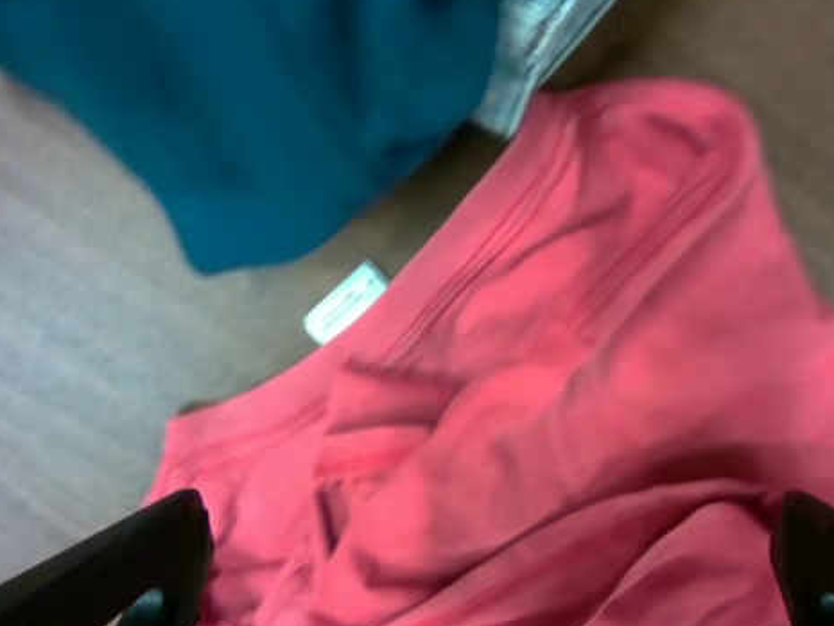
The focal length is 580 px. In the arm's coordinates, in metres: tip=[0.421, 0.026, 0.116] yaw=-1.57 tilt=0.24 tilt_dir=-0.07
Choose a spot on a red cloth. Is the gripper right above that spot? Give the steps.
Red cloth: pixel (508, 470)
Where the gripper would land: (487, 335)
Offset right in the picture ≈ 0.007 m
Offset up in the picture ≈ -0.050 m
Picture right, in the arm's axes = (cos(yaw), sin(yaw)) = (cos(-1.57), sin(-1.57)) = (0.001, -1.000)
Picture up, in the arm's axes = (-sin(yaw), cos(yaw)) = (1.000, 0.001)
Move = offset right × picture right + offset up × picture up = 0.007 × (0.001, -1.000) + (-0.050) × (1.000, 0.001) = (-0.050, -0.007) m
New position = tip + move = (0.421, 0.026) + (-0.050, -0.007) = (0.371, 0.019) m
Distance to move = √((-0.050)² + (-0.007)²) = 0.050 m
Lined up (within 0.02 m)? 0.050 ≥ 0.02, so no
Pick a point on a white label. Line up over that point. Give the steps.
White label: pixel (357, 293)
Where the gripper would land: (487, 335)
Offset right in the picture ≈ -0.048 m
Offset up in the picture ≈ 0.014 m
Picture right, in the arm's axes = (cos(yaw), sin(yaw)) = (cos(-1.57), sin(-1.57)) = (0.001, -1.000)
Picture up, in the arm's axes = (-sin(yaw), cos(yaw)) = (1.000, 0.001)
Move = offset right × picture right + offset up × picture up = -0.048 × (0.001, -1.000) + 0.014 × (1.000, 0.001) = (0.014, 0.048) m
New position = tip + move = (0.421, 0.026) + (0.014, 0.048) = (0.435, 0.074) m
Distance to move = √(0.014² + 0.048²) = 0.050 m
Already lined up (within 0.02 m)? 0.050 ≥ 0.02, so no
